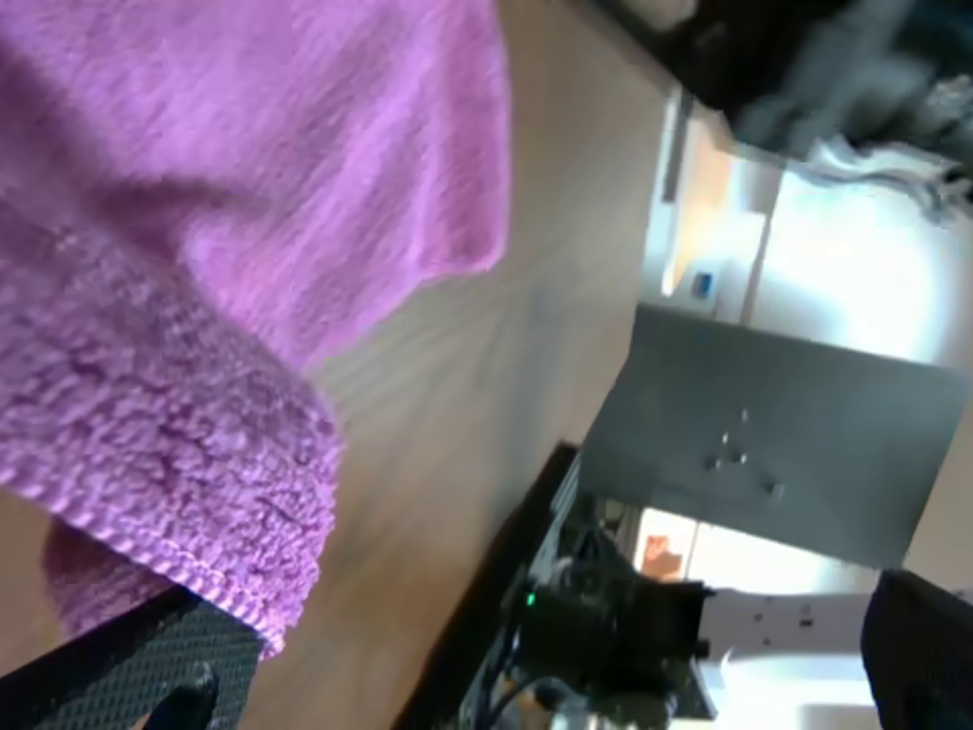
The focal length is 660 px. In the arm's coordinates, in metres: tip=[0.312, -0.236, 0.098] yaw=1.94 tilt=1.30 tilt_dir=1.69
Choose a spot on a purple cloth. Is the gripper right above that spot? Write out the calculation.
Purple cloth: at (201, 171)
Where the gripper would land: (279, 523)
Offset right in the picture ≈ 0.069 m (as if seen from straight overhead; perspective puts the point's pixel left of the landing spot)
Offset up in the picture ≈ 0.021 m
Picture right, in the arm's axes = (cos(yaw), sin(yaw)) = (cos(1.94), sin(1.94)) = (-0.361, 0.933)
Picture up, in the arm's axes = (-sin(yaw), cos(yaw)) = (-0.933, -0.361)
Move = offset right · picture right + offset up · picture up = 0.069 · (-0.361, 0.933) + 0.021 · (-0.933, -0.361) = (-0.045, 0.057) m
Target = tip + move = (0.312, -0.236) + (-0.045, 0.057) = (0.267, -0.179) m
Distance to move = √((-0.045)² + 0.057²) = 0.073 m
Lined up (within 0.02 m)? 0.073 ≥ 0.02, so no
